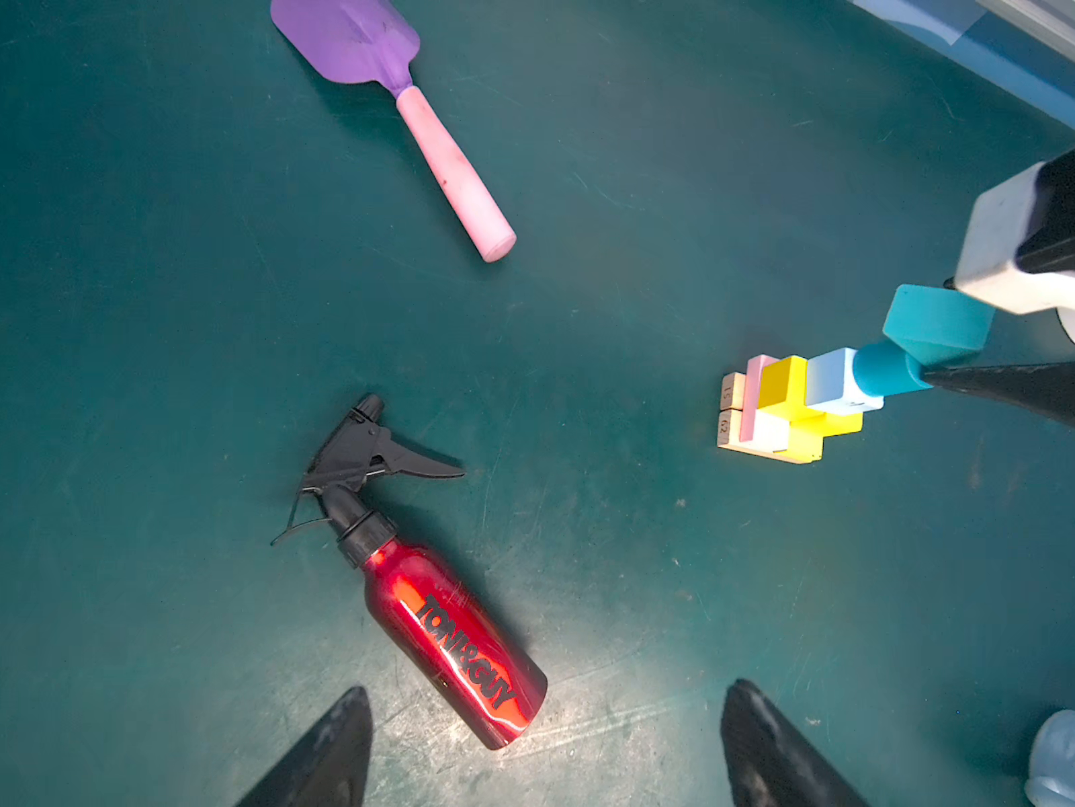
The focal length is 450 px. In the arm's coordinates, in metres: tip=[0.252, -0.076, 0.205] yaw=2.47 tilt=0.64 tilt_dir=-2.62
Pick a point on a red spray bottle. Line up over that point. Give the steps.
Red spray bottle: at (486, 676)
Spot straight below the gripper: (462, 587)
Offset right in the picture ≈ 0.012 m
Offset up in the picture ≈ -0.040 m
Picture right, in the arm's axes = (cos(yaw), sin(yaw)) = (cos(2.47), sin(2.47)) = (-0.783, 0.622)
Picture up, in the arm's axes = (-sin(yaw), cos(yaw)) = (-0.622, -0.783)
Move = offset right · picture right + offset up · picture up = 0.012 · (-0.783, 0.622) + (-0.040) · (-0.622, -0.783) = (0.015, 0.039) m
Target = tip + move = (0.252, -0.076) + (0.015, 0.039) = (0.267, -0.037) m
Distance to move = √(0.015² + 0.039²) = 0.042 m
Lined up already (within 0.02 m)? 0.042 ≥ 0.02, so no
